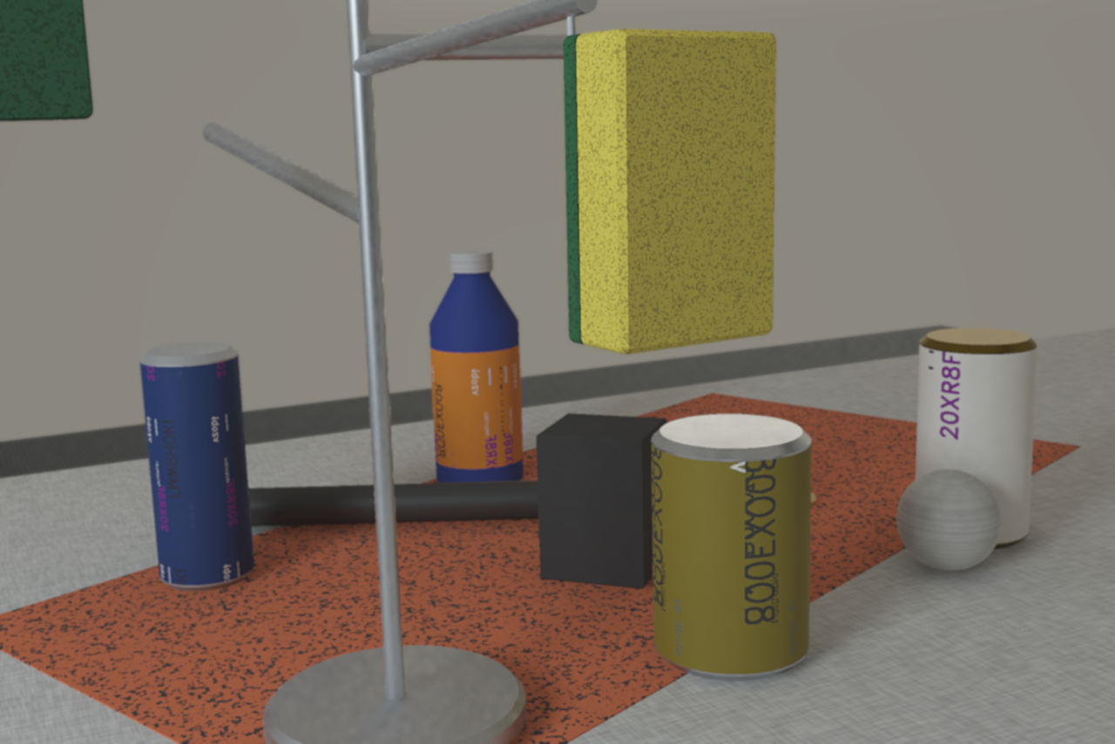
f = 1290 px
[request] Calculate the distance from the sponge at pixel (x=669, y=186) to the can at pixel (x=980, y=415).
[reply] About 42.1 centimetres
[request] What's the distance from my viewpoint to the sponge at pixel (x=669, y=186)?
[reply] About 38.1 centimetres
[request] In three-dimensional space, how far apart are the box at pixel (x=596, y=499) and pixel (x=777, y=612)?
[reply] About 15.0 centimetres
[request] Does the box at pixel (x=596, y=499) or pixel (x=699, y=197) sit farther from the camera?
[reply] The box at pixel (x=596, y=499)
[request] Give me the depth of pixel (x=777, y=612).
[reply] About 58.6 centimetres
[request] From the camera, how far is the can at pixel (x=980, y=415)?
[reply] About 73.8 centimetres
